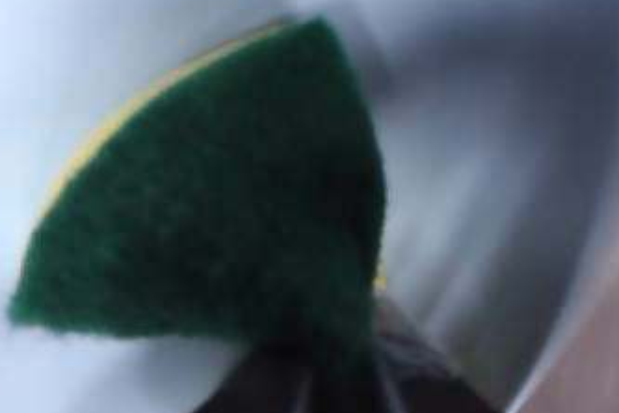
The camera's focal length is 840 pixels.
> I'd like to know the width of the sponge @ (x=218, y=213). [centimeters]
5.4 centimeters, roughly.
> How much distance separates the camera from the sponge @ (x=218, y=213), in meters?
About 0.129 meters.
